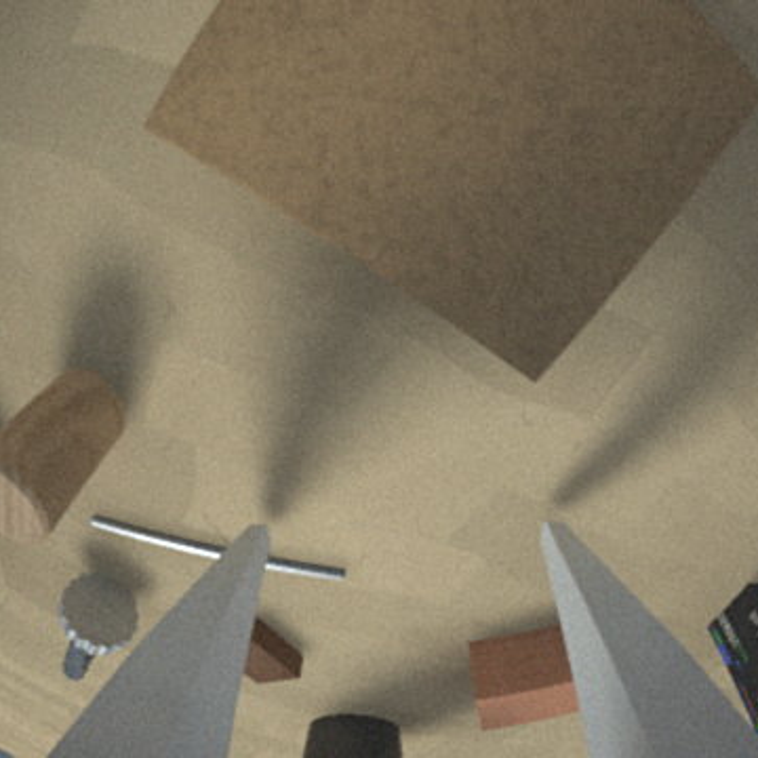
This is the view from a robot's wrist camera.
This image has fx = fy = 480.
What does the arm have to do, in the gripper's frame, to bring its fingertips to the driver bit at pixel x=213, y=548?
5.6 cm left, 1.1 cm down, 0.3 cm forward
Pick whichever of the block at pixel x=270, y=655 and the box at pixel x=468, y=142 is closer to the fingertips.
the block
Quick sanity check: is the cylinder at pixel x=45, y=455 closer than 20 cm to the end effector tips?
yep
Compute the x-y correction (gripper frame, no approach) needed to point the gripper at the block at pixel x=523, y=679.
4.0 cm right, 6.2 cm down
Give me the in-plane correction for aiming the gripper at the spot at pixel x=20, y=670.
24.3 cm left, 16.2 cm down
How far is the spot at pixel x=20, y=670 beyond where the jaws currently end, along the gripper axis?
1.0 cm
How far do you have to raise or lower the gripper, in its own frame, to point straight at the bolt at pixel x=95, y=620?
3.7 cm down
